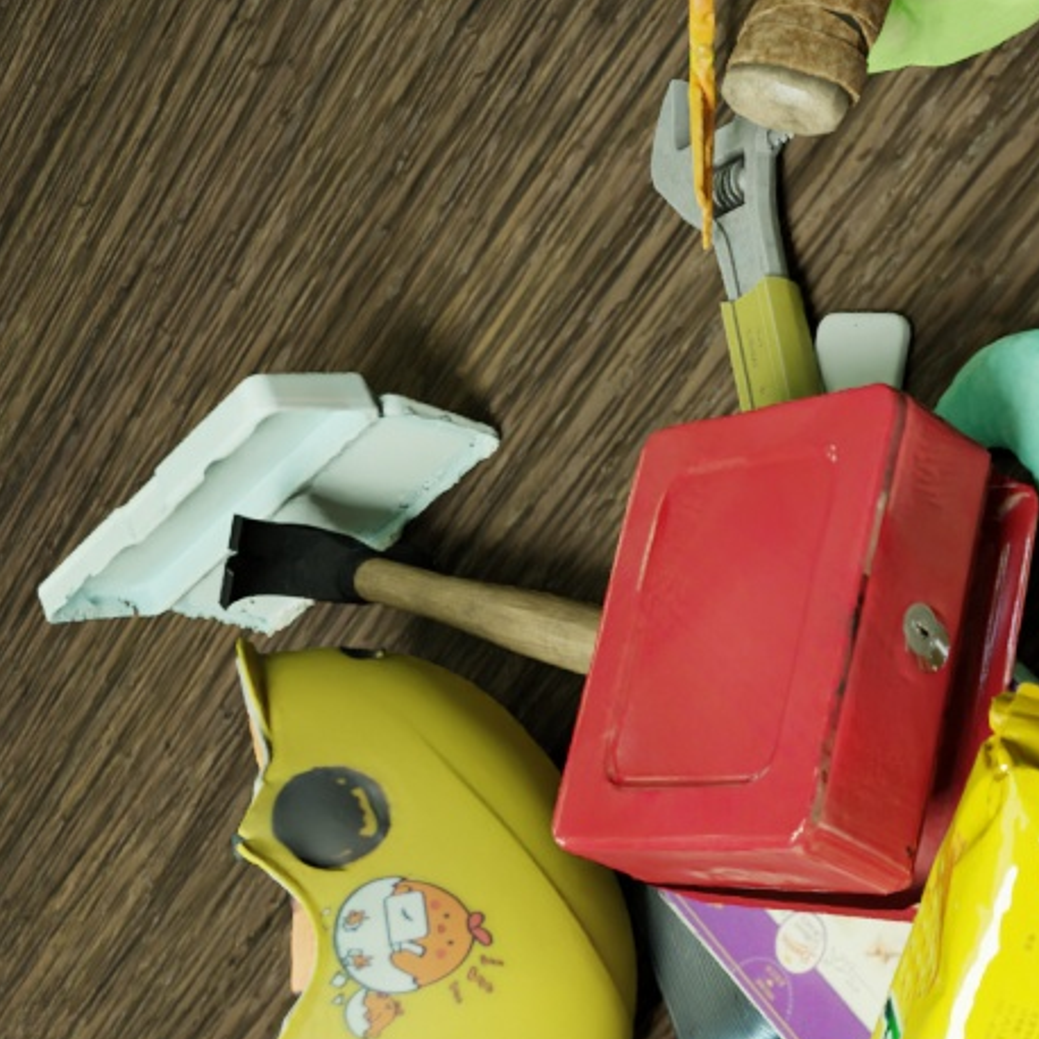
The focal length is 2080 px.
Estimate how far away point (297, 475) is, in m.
0.938
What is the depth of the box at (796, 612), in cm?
68.0
